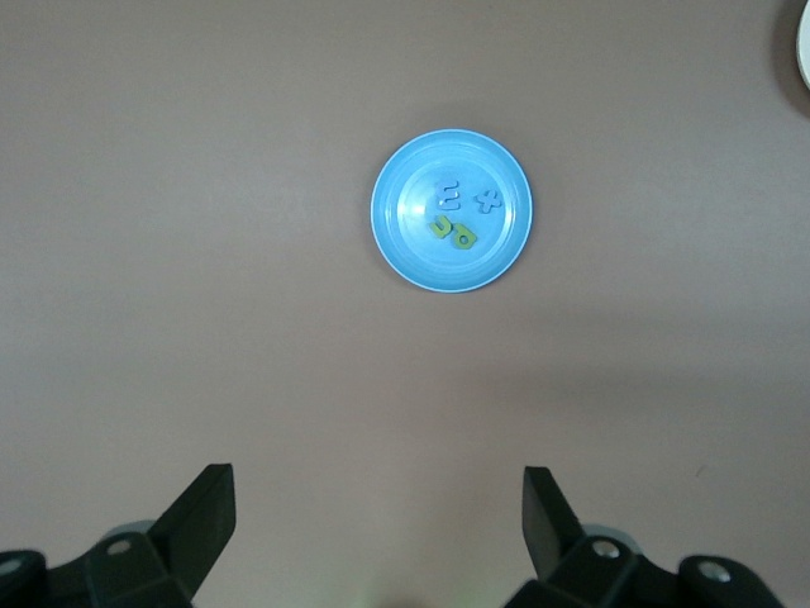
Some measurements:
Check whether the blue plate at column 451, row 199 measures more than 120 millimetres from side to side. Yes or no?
Yes.
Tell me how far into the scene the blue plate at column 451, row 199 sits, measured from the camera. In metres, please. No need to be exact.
0.62 metres.
